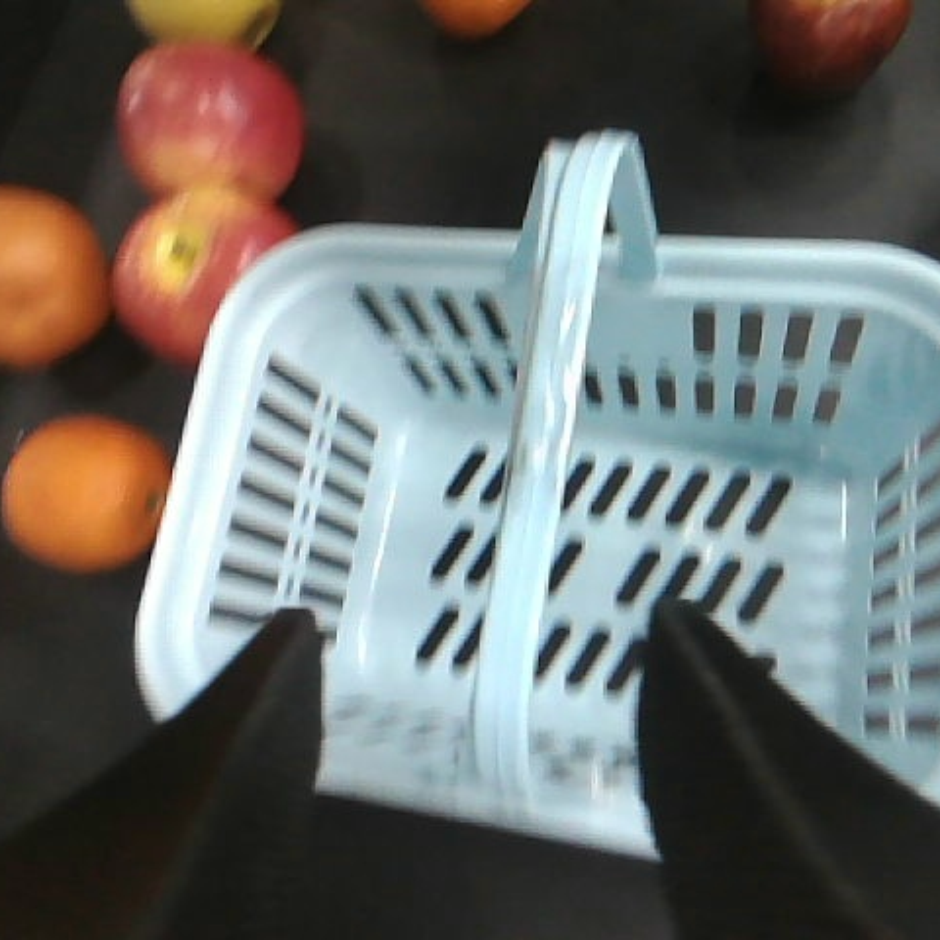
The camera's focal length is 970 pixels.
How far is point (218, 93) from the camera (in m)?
0.487
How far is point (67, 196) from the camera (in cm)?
61.4
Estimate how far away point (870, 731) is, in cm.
34.0
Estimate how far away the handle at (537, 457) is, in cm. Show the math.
Real size ≈ 15.0 cm
Edge pixels: (472, 725), (618, 132)
Size in pixels = √((618 − 472)² + (725 − 132)²) = 611 px
Distance = focal length × real size / size in pixels = 970 × 15.0 / 611 = 23.8 cm
